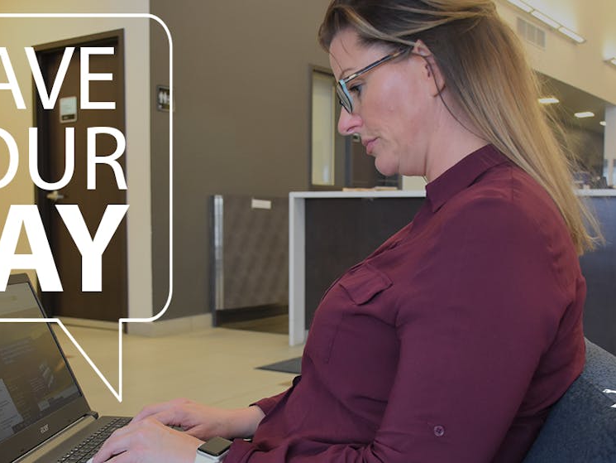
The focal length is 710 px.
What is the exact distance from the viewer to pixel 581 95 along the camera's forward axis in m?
10.4

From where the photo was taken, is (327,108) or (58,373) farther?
(327,108)

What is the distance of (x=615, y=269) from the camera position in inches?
157

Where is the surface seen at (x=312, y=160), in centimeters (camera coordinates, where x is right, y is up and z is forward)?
(4, 68, 681)

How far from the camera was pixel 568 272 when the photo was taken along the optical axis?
0.76 meters

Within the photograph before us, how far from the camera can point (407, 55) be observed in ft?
2.78

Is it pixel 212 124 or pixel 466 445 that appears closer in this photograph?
pixel 466 445

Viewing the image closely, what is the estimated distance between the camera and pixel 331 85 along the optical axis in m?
7.17

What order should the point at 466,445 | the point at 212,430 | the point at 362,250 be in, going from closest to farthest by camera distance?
the point at 466,445
the point at 212,430
the point at 362,250

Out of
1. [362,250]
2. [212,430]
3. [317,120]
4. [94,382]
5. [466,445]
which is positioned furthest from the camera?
[317,120]

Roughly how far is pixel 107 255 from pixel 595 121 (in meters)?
9.76

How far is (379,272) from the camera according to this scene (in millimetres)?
834

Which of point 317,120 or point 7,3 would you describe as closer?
point 7,3

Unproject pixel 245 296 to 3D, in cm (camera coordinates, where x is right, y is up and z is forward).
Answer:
(-51, -53, 587)

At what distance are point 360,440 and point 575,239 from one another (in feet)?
1.14

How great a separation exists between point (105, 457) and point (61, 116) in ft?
17.0

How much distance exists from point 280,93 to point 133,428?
5.66 m

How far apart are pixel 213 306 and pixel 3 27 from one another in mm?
2818

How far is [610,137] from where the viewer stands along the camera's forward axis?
40.5 ft

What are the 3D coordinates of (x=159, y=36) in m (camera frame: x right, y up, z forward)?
(-1.06, 1.39, 5.08)

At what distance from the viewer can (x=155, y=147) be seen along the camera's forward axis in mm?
5096

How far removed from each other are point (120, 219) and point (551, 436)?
15.8 feet

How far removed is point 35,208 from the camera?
18.4ft
